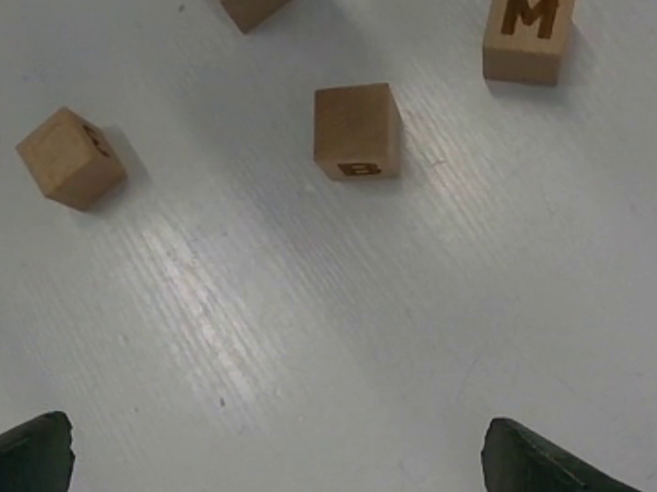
If the plain wood cube located at [356, 118] and the block located at [529, 26] swapped places, which way would the block located at [529, 26] have to move across the image, right or left?
Left
In a mirrored copy of this image, which would be further right, the plain wood cube located at [356, 118] or the block located at [529, 26]?
The plain wood cube
Viewing this photo on a small screen that starts at the top and scrolls down, which of the block located at [529, 26] or the plain wood cube located at [356, 118] comes into view last?
The plain wood cube
